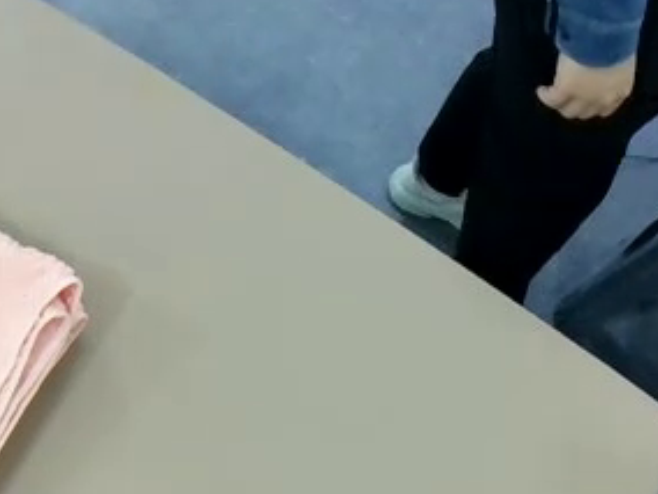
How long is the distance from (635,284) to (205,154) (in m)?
0.90

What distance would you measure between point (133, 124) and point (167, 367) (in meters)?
0.24

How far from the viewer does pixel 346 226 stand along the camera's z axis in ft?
2.52

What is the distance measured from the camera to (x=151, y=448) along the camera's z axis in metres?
0.67

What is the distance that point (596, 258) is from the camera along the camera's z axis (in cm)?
183.1

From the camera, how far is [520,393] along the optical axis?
72.5 centimetres

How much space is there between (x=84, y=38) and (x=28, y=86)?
78mm

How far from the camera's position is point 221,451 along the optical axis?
677mm

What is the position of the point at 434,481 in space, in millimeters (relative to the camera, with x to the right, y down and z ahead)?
(90, 197, 687)

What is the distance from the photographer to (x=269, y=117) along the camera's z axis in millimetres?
1822

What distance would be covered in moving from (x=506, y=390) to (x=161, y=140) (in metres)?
0.39

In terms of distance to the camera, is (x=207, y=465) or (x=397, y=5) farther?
(x=397, y=5)

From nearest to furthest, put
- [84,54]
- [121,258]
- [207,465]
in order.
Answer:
[207,465]
[121,258]
[84,54]

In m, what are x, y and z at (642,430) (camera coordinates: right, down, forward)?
(0.291, 0.164, 0.725)

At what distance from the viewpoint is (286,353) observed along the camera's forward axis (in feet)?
2.35

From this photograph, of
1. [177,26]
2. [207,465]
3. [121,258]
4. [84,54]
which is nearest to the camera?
[207,465]

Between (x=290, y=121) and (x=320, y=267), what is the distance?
3.652ft

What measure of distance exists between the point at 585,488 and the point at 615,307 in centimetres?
76.5

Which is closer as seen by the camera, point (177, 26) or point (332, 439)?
point (332, 439)

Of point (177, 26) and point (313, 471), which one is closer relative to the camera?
point (313, 471)

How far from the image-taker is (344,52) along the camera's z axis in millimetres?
1912

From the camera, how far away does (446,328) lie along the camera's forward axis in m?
0.74

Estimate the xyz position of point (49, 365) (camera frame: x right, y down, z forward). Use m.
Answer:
(-0.228, 0.093, 0.653)
